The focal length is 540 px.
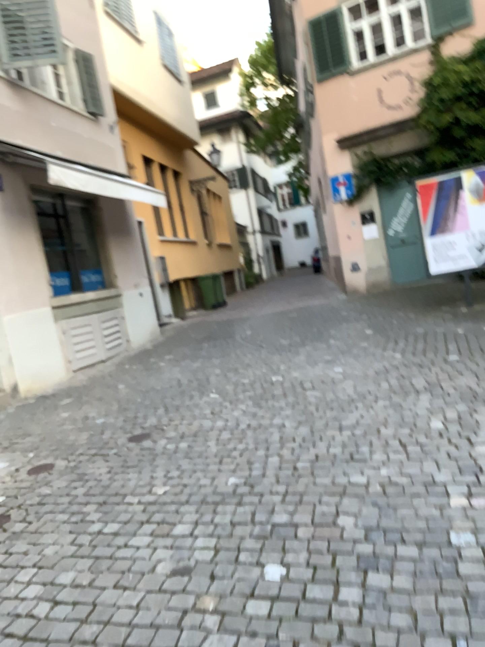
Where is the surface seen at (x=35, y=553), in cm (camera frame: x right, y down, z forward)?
(-103, 119, 273)

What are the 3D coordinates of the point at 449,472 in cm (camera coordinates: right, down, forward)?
(115, 86, 300)

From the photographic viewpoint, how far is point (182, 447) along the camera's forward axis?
13.0 feet

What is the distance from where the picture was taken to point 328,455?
3457 millimetres

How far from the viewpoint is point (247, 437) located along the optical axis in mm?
3994

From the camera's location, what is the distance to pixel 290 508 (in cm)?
283

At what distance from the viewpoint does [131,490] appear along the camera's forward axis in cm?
332

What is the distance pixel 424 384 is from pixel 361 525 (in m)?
2.25

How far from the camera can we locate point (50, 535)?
9.50 feet

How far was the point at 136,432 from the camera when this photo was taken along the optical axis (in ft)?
14.6

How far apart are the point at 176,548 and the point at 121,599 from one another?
38 cm

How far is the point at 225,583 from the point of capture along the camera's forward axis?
2254 millimetres

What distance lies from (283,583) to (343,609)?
282 millimetres

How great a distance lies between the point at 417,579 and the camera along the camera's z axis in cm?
215

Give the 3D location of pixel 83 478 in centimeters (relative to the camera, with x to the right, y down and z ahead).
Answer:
(-106, 108, 364)
